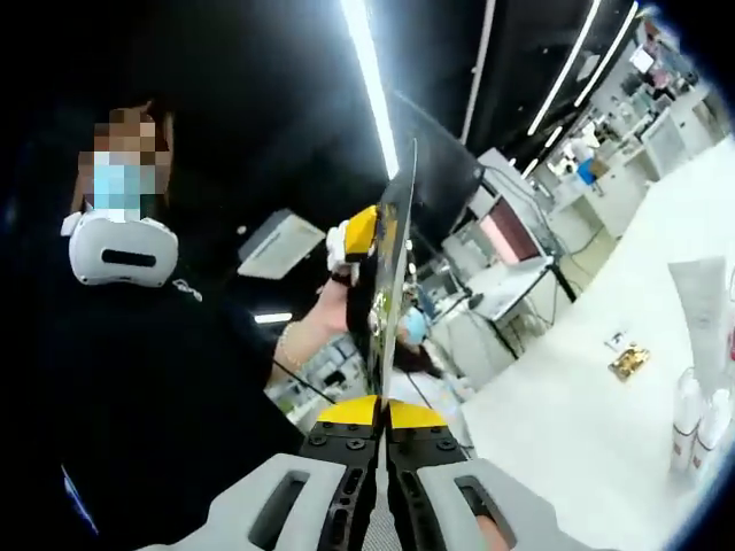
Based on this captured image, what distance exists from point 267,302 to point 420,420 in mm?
4737

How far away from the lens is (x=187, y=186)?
1.561 meters

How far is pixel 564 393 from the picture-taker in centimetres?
29.4

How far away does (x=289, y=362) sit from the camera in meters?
0.372

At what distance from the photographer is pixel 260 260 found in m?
2.798

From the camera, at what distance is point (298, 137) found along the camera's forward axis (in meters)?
1.973

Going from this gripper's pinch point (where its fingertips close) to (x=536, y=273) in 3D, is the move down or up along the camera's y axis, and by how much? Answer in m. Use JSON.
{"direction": "up", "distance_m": 0.088}

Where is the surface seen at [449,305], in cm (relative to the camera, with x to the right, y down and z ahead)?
(43.3, 13.5, 150.9)

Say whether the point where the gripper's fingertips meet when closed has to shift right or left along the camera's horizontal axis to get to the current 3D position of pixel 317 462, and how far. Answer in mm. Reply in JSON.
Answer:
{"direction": "left", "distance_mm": 31}

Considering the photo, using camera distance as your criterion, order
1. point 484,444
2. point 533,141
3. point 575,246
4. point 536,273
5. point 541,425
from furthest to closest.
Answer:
point 533,141, point 575,246, point 536,273, point 484,444, point 541,425

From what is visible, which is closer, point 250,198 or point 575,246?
point 250,198

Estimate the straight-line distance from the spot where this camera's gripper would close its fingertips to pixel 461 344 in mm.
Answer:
1792

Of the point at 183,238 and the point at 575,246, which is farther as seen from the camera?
the point at 575,246

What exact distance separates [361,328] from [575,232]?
12.823 ft

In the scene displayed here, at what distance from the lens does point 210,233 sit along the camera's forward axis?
2.198 m

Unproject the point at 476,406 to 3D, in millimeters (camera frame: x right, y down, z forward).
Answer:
(222, 289, 491)

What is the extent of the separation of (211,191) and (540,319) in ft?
10.964

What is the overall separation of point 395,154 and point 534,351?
277.0cm

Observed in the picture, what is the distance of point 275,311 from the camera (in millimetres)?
4791

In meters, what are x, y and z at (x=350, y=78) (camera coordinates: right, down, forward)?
(-0.293, -1.940, 1.651)

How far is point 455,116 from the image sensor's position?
9.585 ft

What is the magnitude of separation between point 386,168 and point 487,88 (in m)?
2.129

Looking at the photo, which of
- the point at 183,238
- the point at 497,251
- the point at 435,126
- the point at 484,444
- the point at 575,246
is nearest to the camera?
the point at 484,444

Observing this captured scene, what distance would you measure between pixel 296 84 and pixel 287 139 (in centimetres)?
59.3

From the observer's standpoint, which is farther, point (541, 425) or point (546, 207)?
point (546, 207)

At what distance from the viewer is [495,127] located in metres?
3.649

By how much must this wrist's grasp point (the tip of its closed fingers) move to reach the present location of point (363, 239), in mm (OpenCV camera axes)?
(-26, -93, 69)
